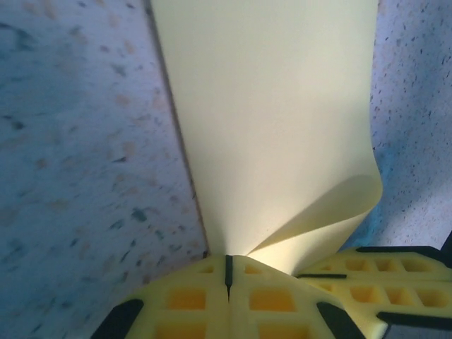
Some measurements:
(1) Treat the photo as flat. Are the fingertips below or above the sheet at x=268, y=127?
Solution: below
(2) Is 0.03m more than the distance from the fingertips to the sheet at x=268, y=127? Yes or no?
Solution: no
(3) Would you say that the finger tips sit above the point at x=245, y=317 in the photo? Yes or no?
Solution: yes
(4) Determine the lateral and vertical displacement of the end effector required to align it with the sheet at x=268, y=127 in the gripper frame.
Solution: 0.013m right, 0.043m up
